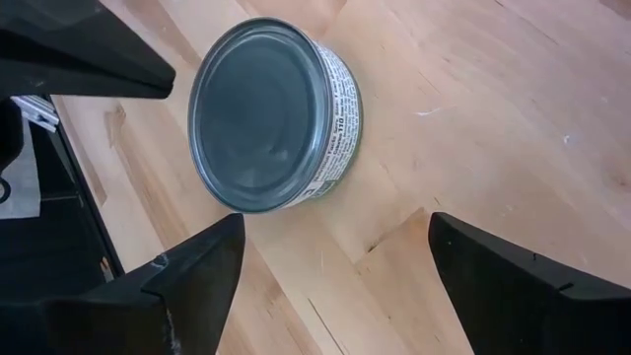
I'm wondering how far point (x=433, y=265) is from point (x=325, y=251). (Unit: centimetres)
About 5.2 cm.

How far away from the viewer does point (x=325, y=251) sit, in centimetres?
About 16.1 cm.

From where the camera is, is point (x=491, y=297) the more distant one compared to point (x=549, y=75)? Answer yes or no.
No.

